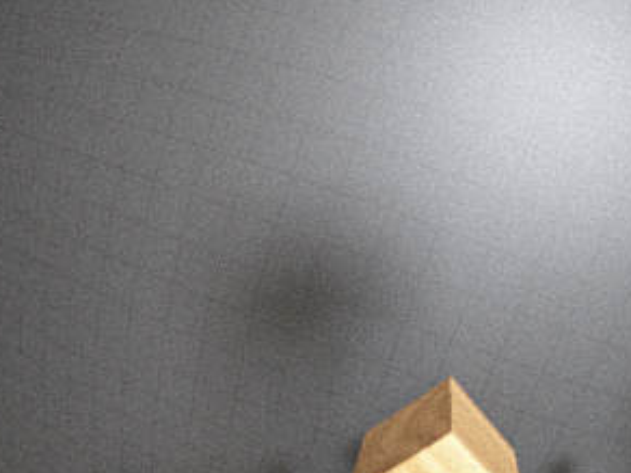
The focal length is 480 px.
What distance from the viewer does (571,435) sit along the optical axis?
0.402 feet

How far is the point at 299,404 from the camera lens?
145 mm

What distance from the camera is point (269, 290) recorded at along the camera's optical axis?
142 mm

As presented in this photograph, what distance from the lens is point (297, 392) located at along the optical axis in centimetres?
14.4

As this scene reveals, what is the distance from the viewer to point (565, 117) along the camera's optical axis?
113 millimetres

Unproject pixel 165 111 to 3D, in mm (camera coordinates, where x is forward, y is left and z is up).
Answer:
(144, 48, 39)

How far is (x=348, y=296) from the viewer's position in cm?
13.5

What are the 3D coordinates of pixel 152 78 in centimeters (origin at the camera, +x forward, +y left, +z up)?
(14.4, 5.4, 5.0)

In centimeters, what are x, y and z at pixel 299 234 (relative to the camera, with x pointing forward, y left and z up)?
(13.7, 0.5, 0.1)

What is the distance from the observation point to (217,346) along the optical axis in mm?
150

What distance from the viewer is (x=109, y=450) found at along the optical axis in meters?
0.173

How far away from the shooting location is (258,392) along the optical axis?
148 mm
